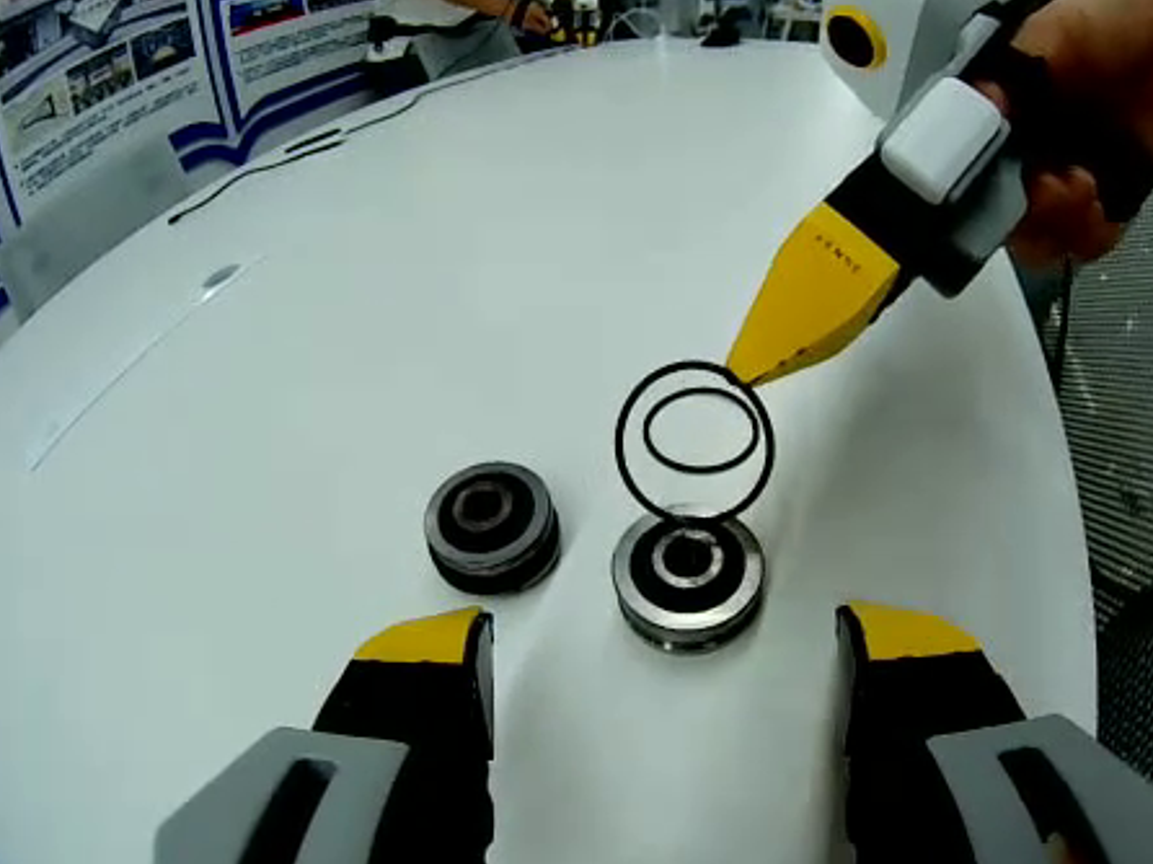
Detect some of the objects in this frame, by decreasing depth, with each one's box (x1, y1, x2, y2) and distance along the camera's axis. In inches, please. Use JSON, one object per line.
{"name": "metal bearing", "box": [424, 463, 558, 595], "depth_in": 6.0}
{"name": "metal bearing", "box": [613, 515, 765, 652], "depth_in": 5.3}

